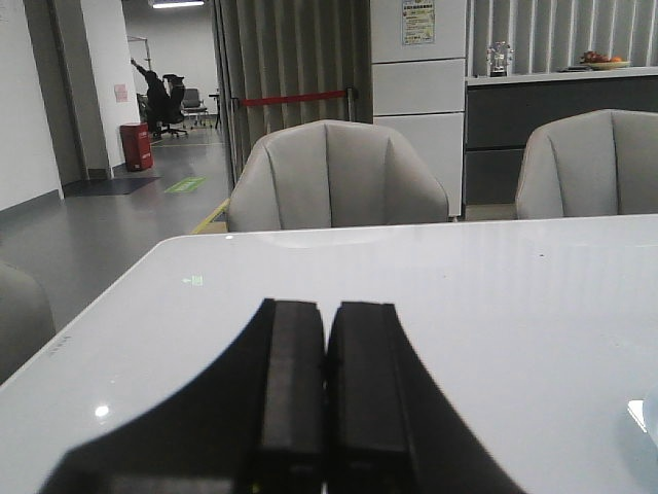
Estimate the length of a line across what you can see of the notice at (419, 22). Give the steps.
Real size: about 19.9 cm
Edges: (402, 22), (435, 22)
Size in the image = 435 - 402 = 33 px
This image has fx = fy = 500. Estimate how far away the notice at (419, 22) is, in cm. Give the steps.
Distance = focal length * real size / size in the image = 500 * 19.9 / 33 = 301.5 cm
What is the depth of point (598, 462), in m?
0.36
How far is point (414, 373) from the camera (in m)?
0.09
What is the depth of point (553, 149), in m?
1.06
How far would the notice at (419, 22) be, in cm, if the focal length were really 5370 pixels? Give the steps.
Distance = focal length * real size / size in the image = 5370 * 19.9 / 33 = 3238.3 cm
